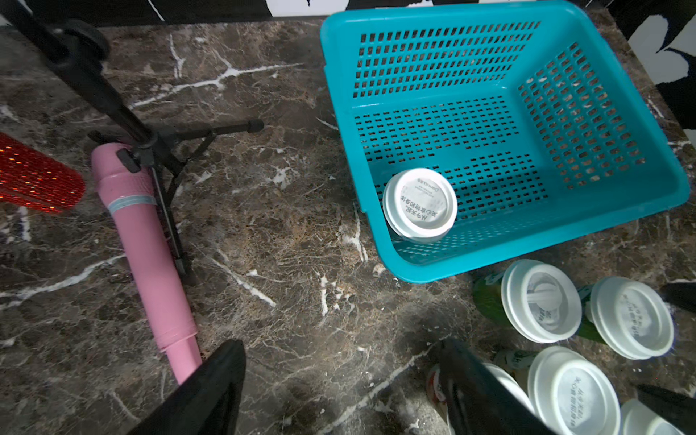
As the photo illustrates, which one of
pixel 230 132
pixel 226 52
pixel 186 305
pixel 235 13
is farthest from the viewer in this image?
pixel 235 13

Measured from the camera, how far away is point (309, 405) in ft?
0.800

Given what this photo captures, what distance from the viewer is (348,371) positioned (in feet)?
0.844

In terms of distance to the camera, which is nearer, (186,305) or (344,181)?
(186,305)

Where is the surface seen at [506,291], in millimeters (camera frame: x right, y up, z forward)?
(158, -72, 233)

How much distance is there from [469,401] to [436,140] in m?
0.330

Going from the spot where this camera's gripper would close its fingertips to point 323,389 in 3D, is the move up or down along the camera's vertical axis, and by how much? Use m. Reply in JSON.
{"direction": "down", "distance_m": 0.120}

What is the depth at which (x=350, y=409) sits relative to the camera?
0.814 ft

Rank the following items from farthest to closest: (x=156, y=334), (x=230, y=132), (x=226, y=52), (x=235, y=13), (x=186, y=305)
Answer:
(x=235, y=13)
(x=226, y=52)
(x=230, y=132)
(x=186, y=305)
(x=156, y=334)

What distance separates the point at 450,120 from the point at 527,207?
0.158 m

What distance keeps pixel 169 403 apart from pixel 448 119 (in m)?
0.404

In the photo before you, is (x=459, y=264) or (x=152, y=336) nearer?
(x=459, y=264)

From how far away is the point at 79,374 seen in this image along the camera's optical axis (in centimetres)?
22.5

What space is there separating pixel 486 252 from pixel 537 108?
0.293 metres

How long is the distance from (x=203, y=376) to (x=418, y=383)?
26.1 cm

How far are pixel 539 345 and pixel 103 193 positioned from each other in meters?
0.500

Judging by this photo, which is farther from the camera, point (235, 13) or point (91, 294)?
point (235, 13)

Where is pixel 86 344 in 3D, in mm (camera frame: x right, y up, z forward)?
(-243, -119, 232)

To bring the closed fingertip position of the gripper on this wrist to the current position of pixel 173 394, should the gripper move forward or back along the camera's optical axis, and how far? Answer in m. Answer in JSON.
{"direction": "back", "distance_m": 0.028}

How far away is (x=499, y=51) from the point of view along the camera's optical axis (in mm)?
336

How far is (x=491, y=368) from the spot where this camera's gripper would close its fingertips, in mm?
190

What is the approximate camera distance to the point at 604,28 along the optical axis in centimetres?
48.6

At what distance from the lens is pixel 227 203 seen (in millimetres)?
288

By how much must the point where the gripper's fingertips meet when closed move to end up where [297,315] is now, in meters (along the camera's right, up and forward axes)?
(-0.048, -0.056, 0.170)

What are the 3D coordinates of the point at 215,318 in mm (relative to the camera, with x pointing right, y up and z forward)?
(-131, -104, 254)

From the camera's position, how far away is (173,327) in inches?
8.70

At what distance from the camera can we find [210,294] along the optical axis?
25.9cm
